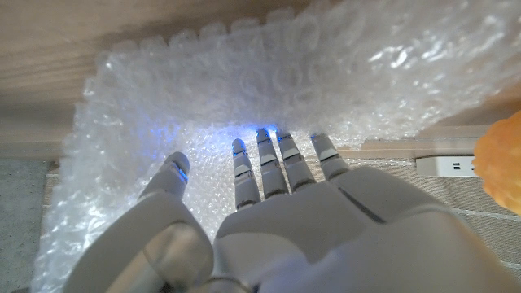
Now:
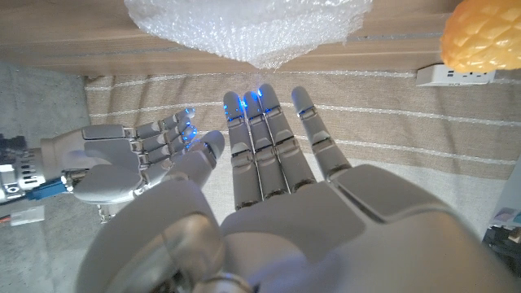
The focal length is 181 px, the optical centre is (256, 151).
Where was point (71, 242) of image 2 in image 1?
out of view
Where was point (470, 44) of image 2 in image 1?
out of view
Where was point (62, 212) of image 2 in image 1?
out of view
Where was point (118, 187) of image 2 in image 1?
out of view
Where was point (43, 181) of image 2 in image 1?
out of view
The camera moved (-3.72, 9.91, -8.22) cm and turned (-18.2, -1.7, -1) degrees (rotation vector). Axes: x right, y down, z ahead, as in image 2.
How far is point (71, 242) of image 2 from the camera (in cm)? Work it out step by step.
Match in image 1: out of view, so can't triangulate
Depth ≈ 82.1 cm
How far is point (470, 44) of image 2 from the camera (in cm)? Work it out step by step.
Match in image 1: out of view, so can't triangulate
Depth ≈ 19.8 cm
